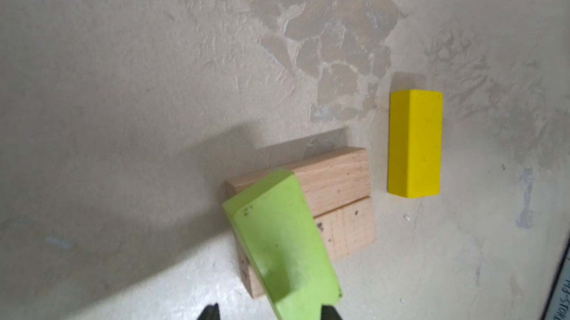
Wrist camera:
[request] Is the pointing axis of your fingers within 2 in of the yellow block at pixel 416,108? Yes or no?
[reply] no
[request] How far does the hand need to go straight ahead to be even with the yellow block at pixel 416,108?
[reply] about 0.087 m
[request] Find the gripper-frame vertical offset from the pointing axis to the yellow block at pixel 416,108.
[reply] up: 0.035 m
